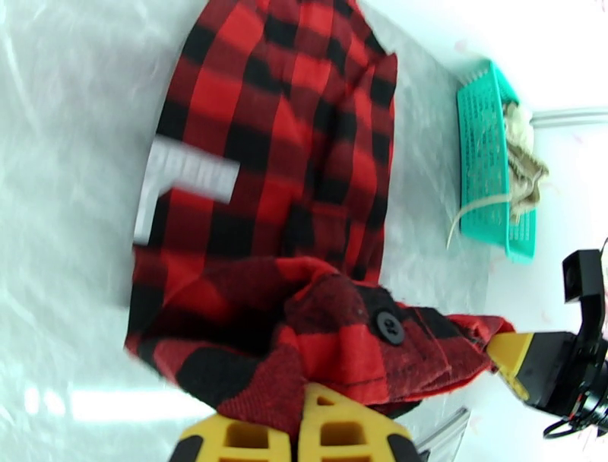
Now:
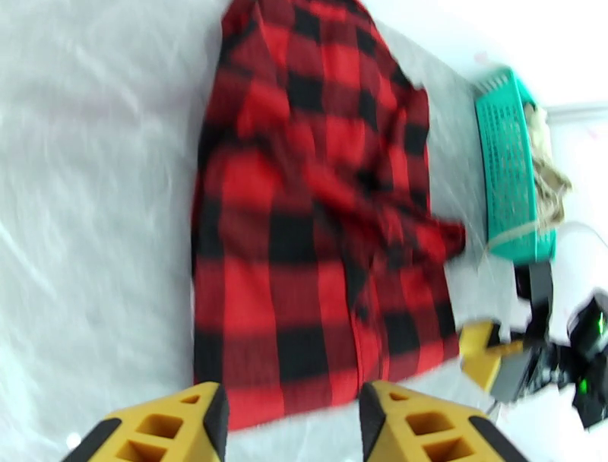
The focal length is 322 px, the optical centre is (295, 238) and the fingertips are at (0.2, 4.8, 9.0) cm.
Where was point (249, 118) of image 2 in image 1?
[228, 30]
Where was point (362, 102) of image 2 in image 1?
[330, 47]
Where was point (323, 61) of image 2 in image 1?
[300, 12]
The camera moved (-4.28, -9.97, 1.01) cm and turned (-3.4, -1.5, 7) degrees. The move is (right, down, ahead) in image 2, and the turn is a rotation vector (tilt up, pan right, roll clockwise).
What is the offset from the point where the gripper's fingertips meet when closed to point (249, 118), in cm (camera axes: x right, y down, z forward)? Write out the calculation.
In image 1: (228, 30)
Lens distortion: too large to triangulate
Depth ≈ 20.3 cm
Right of the camera ≈ -3.0 cm
Down from the camera ≈ -8.0 cm
Offset = (right, down, depth) − fingertips = (-3.0, -8.0, 20.3) − (0.2, 4.8, 9.0) = (-3.2, -12.8, 11.3) cm
Is that point where the fingertips would close? no
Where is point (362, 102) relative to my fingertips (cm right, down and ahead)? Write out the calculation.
In image 1: (330, 47)
Lens distortion: too large to triangulate
Depth ≈ 27.7 cm
Right of the camera ≈ 6.3 cm
Down from the camera ≈ -12.7 cm
Offset = (right, down, depth) − fingertips = (6.3, -12.7, 27.7) − (0.2, 4.8, 9.0) = (6.1, -17.5, 18.7) cm
Is that point where the fingertips would close? no
